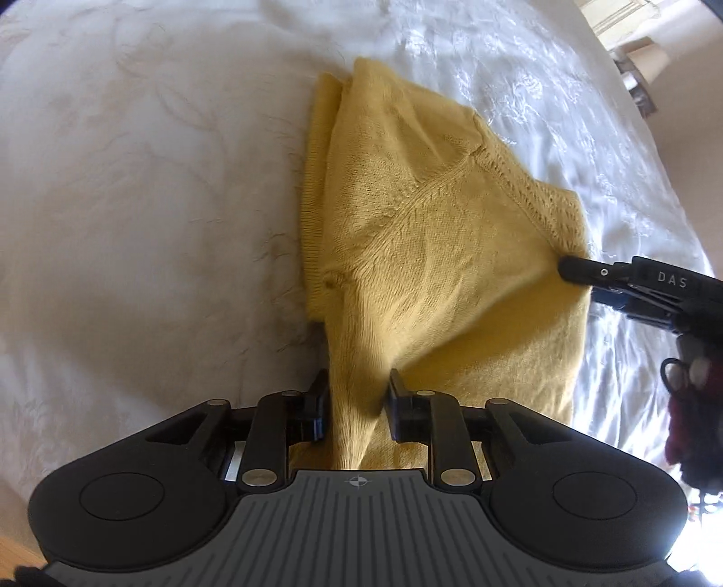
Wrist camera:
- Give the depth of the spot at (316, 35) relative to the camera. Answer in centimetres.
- I'd estimate 15.0 cm.
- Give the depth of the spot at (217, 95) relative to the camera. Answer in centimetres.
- I'd estimate 11.6 cm.
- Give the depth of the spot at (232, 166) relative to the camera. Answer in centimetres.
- I'd estimate 11.5 cm.
